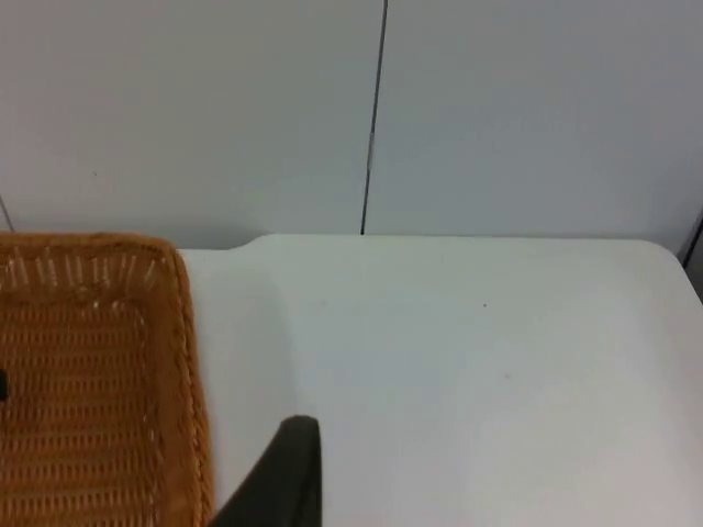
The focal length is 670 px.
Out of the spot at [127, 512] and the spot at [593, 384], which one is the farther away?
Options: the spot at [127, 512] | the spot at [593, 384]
the spot at [593, 384]
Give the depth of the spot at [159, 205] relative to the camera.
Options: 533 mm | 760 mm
760 mm
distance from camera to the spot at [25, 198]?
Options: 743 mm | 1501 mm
743 mm
